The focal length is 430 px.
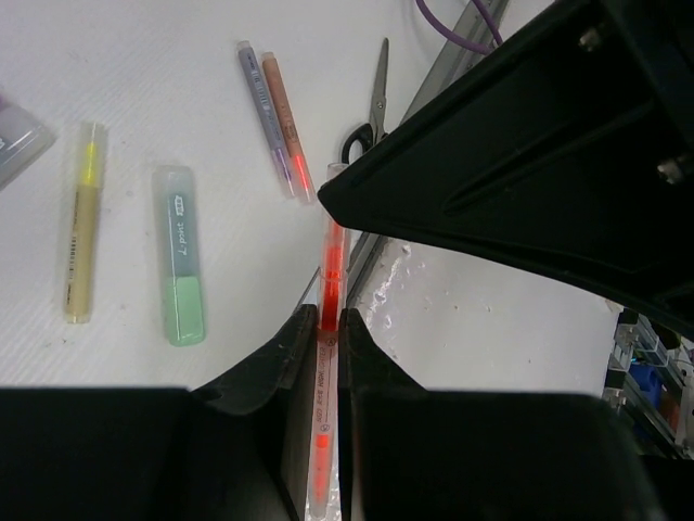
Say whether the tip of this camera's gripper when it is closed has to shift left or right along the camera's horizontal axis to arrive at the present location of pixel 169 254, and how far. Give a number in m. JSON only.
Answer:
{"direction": "left", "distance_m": 0.105}

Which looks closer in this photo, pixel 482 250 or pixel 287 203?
pixel 482 250

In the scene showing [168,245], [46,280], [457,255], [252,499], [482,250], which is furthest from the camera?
[457,255]

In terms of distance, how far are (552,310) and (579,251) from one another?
537mm

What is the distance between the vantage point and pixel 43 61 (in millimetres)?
241

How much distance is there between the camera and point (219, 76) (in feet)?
0.998

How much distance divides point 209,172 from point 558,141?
25.3 cm

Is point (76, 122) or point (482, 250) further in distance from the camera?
point (76, 122)

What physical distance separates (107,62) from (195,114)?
5.9 centimetres

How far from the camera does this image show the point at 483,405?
3.3 centimetres

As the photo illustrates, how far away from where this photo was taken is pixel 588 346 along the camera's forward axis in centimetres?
64.0

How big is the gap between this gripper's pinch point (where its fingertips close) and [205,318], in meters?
0.167

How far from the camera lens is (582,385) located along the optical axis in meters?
0.624

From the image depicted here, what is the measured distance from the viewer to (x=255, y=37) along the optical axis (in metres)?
0.323

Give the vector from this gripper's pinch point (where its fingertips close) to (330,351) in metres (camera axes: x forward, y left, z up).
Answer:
(-0.003, -0.001, -0.012)

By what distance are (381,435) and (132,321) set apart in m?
0.264

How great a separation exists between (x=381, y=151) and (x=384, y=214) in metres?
0.017

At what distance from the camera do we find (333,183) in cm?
11.6

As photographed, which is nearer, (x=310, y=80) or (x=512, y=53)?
(x=512, y=53)

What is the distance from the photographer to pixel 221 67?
12.03 inches

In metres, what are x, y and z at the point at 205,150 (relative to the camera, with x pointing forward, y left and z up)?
(0.296, 0.096, 0.082)

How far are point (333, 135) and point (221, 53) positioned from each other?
0.352ft

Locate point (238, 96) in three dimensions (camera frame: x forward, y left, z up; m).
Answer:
(0.312, 0.077, 0.127)

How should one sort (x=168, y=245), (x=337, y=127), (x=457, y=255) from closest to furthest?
(x=168, y=245), (x=337, y=127), (x=457, y=255)

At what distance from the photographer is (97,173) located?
0.249 meters

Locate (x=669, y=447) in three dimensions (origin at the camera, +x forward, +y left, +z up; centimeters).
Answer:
(79.6, -62.1, -34.3)

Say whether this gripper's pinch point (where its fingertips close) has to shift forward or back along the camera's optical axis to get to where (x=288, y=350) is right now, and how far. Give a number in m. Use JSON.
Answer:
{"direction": "back", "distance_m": 0.047}
